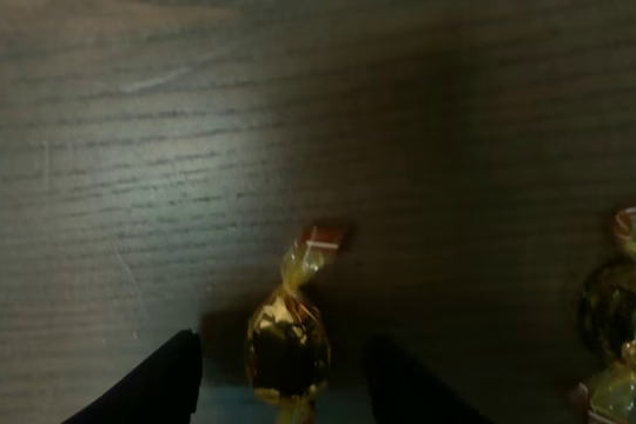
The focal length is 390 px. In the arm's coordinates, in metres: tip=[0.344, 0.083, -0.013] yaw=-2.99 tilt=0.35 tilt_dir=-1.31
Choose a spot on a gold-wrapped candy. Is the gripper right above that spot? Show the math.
Gold-wrapped candy: at (290, 342)
Where the gripper would land: (290, 334)
Offset right in the picture ≈ 0.000 m
Offset up in the picture ≈ 0.003 m
Picture right, in the arm's axes = (cos(yaw), sin(yaw)) = (cos(-2.99), sin(-2.99)) = (-0.989, -0.151)
Picture up, in the arm's axes = (-sin(yaw), cos(yaw)) = (0.151, -0.989)
Move = offset right * picture right + offset up * picture up = 0.000 * (-0.989, -0.151) + 0.003 * (0.151, -0.989) = (0.000, -0.003) m
New position = tip + move = (0.344, 0.083) + (0.000, -0.003) = (0.344, 0.080) m
Distance to move = sqrt(0.000^2 + (-0.003)^2) = 0.003 m
Lined up (within 0.02 m)? 0.003 < 0.02, so yes
